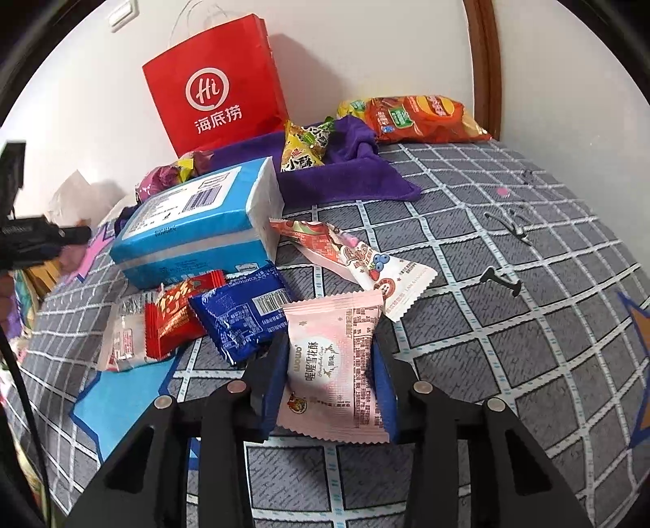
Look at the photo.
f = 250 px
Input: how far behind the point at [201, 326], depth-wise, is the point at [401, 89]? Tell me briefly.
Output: Roughly 28.3 cm.
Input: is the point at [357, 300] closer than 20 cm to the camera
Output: yes
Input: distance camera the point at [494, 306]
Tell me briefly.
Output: 12.4 cm.
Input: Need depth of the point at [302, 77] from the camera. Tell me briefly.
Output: Somewhere near 40.0 cm.
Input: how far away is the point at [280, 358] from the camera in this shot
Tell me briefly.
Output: Roughly 9.7 cm from the viewpoint.
